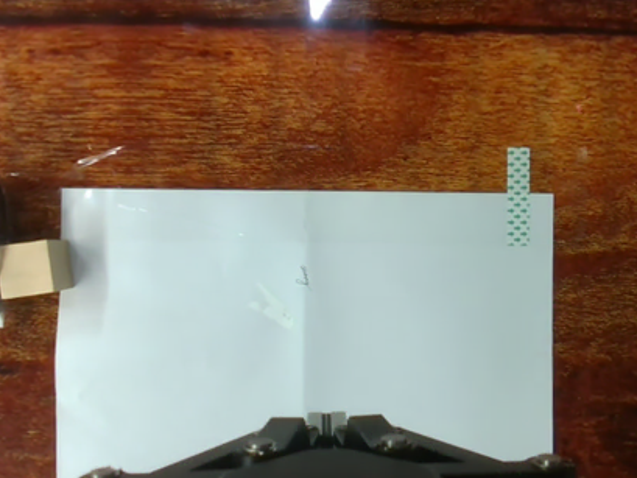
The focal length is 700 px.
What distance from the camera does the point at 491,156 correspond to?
42.2 centimetres

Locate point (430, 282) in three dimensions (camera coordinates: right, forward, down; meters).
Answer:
(0.068, 0.424, 0.026)

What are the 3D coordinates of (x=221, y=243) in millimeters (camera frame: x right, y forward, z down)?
(-59, 429, 3)

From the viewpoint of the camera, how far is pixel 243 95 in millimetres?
428

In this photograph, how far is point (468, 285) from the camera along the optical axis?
0.423 meters

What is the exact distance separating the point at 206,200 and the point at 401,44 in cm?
15.1

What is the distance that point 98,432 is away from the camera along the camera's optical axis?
0.433 meters

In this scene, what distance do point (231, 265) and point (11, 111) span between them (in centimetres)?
16.3

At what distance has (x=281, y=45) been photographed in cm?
42.7

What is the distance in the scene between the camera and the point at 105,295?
43.2 cm

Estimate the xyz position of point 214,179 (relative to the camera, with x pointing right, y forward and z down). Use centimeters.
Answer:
(-6.3, 42.9, -3.6)

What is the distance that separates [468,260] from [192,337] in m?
0.173

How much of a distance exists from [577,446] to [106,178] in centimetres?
32.6

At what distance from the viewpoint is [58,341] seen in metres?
0.434

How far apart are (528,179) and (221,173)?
186 mm

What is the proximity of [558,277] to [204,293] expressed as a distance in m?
0.214

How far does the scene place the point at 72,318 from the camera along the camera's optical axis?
433 millimetres

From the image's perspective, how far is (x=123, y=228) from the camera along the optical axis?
432mm
